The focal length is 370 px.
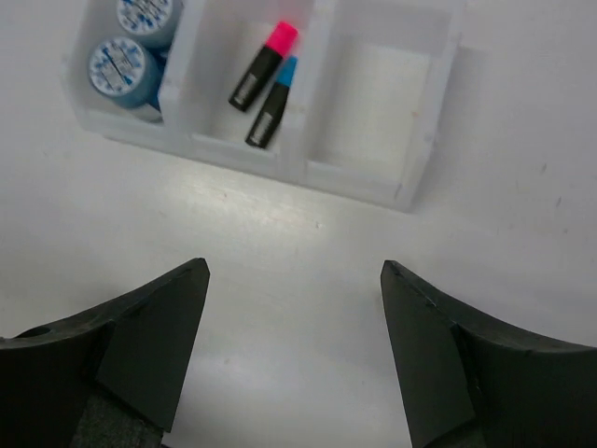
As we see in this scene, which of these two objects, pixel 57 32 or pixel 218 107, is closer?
pixel 218 107

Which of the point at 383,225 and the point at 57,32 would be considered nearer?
the point at 383,225

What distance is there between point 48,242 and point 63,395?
1.457 feet

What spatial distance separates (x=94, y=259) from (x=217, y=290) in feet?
0.498

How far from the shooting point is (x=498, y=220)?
1.197 ft

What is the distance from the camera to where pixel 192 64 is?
341 millimetres

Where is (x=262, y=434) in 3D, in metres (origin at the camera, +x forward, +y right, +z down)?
(0.378, -0.046, 0.222)

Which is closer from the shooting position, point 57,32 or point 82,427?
point 82,427

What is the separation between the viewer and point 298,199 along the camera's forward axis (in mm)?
392

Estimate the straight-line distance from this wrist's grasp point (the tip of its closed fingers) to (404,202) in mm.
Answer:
224

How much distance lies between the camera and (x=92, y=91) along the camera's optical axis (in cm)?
37.7

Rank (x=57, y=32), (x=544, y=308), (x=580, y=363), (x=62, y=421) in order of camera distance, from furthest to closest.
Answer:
(x=57, y=32)
(x=544, y=308)
(x=62, y=421)
(x=580, y=363)

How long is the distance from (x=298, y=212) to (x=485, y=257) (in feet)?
0.640

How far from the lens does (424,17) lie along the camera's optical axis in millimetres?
325

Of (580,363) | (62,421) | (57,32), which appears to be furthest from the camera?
(57,32)

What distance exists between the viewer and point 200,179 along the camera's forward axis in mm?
407

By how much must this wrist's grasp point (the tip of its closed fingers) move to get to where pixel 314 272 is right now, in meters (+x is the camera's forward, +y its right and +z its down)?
(0.235, 0.014, 0.034)

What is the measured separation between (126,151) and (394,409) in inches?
15.90

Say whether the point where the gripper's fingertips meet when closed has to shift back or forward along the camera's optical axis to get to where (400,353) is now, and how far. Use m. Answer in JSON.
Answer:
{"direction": "back", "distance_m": 0.029}

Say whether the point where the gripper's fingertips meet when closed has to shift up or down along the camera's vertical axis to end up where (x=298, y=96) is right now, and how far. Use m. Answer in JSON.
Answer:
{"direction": "up", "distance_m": 0.128}

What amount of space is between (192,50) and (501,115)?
311 millimetres

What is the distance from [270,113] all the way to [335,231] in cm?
14.1

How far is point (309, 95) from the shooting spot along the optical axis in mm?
317

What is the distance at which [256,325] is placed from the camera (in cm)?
38.7

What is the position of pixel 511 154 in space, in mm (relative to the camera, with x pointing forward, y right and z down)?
(368, 207, -68)

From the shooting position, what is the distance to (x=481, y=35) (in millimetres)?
381

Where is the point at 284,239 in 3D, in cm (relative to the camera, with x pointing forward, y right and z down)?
(39.0, -2.4, 1.9)
